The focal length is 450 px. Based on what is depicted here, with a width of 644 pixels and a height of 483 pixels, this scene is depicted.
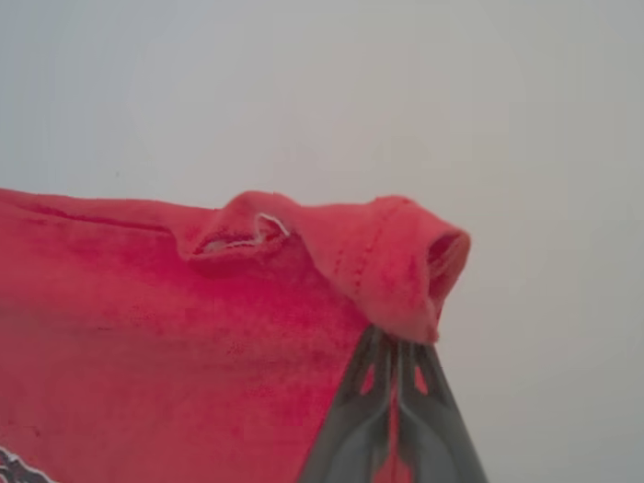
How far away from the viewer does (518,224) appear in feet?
1.240

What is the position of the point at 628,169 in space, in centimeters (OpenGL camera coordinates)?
(23.5, 5.7, -32.6)

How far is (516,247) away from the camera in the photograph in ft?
1.252

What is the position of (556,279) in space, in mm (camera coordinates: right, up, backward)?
(203, -31, -370)

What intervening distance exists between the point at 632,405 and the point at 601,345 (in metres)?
0.071

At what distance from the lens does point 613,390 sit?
14.80 inches

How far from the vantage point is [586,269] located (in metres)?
0.353

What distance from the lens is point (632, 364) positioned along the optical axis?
0.359 metres

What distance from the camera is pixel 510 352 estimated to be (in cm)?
42.0

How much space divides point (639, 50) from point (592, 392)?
295mm

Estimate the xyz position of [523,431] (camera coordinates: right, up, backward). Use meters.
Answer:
(0.215, -0.203, -0.445)

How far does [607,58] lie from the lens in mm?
332

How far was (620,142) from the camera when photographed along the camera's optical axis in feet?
1.082

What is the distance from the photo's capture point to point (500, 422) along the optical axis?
1.499ft
